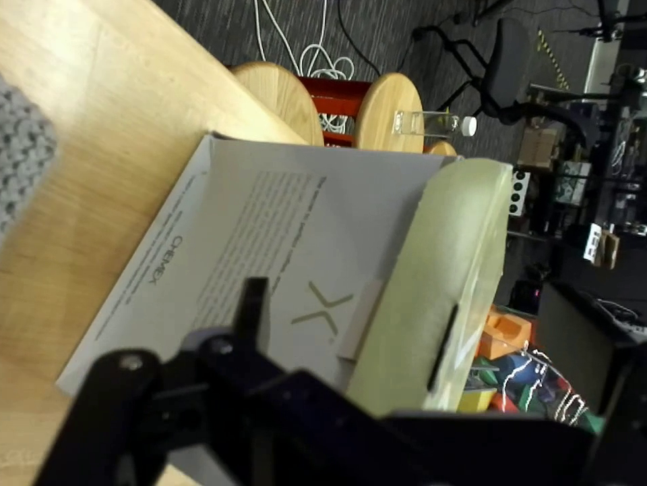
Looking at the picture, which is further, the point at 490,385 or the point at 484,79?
the point at 484,79

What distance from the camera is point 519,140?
15.634 feet

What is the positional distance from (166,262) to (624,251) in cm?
547.2

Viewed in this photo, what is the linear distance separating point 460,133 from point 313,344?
3.253 feet

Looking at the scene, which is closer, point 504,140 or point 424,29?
point 424,29

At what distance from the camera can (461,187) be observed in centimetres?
18.8

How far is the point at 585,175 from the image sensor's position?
449.0cm

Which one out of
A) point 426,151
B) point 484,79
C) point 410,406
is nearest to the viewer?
point 410,406

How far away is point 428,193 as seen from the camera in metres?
0.19

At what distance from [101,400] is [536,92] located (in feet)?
16.53

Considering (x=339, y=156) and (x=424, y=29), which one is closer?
(x=339, y=156)

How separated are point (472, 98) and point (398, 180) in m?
3.28

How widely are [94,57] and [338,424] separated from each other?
0.21m

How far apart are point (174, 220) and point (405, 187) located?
0.13 m

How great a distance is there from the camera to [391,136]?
3.886ft

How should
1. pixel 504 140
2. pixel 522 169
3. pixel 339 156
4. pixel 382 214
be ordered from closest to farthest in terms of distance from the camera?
pixel 382 214, pixel 339 156, pixel 504 140, pixel 522 169

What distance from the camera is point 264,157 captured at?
256mm

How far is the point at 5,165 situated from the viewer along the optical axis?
0.539ft

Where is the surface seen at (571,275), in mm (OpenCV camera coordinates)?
(2638, 341, 5301)

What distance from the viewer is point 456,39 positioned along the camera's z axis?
9.439ft

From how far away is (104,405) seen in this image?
0.09 m

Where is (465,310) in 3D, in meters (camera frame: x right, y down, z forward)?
(0.054, 0.026, 0.189)

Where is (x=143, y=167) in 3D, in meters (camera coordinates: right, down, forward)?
(-0.093, -0.039, 0.256)
